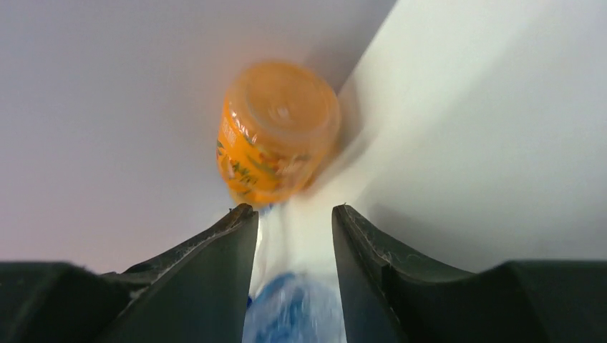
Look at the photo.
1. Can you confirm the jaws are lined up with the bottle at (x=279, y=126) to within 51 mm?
yes
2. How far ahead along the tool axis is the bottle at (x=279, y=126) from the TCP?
about 2.8 cm
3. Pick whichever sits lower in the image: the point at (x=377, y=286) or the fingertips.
the point at (x=377, y=286)
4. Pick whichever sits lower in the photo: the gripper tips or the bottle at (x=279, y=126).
the gripper tips
